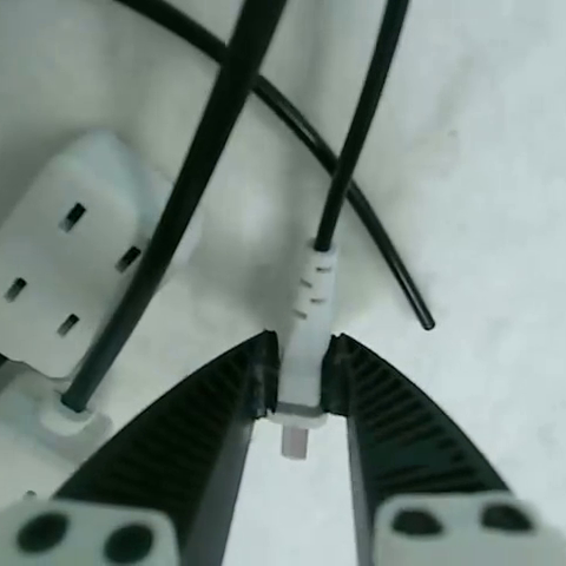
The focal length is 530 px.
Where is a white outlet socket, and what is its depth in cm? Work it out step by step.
Position in the image: (60, 261)
Endpoints: (5, 355), (127, 149)
Size in pixels = √((127 - 5)² + (355 - 149)²) = 239 px
Actual size ≈ 5.2 cm
Distance = focal length · actual size / size in pixels = 530 · 5.2 / 239 = 11.5 cm
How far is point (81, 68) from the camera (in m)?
0.104
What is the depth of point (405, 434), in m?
0.095
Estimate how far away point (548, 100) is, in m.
0.103
